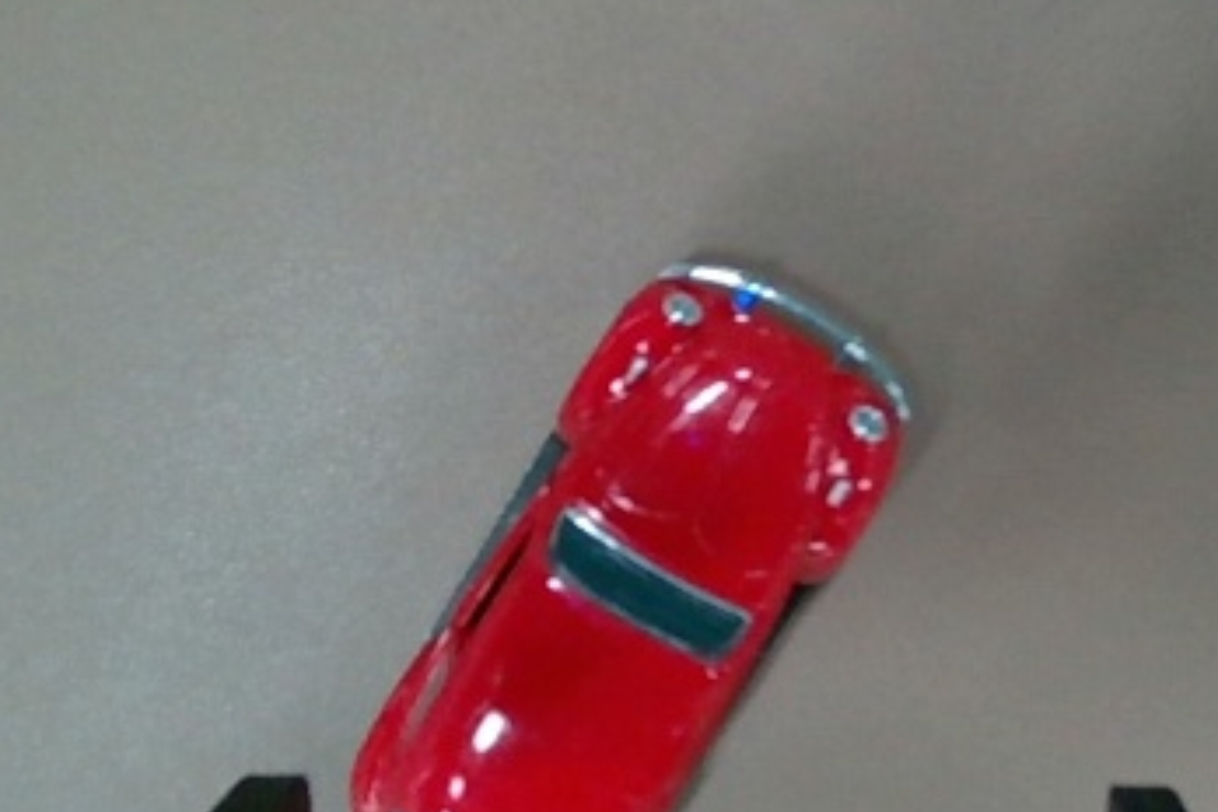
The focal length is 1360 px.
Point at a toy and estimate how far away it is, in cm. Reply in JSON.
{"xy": [705, 484], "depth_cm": 19.4}
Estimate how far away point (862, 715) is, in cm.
22.3
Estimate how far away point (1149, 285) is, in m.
0.214
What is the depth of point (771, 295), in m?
0.212
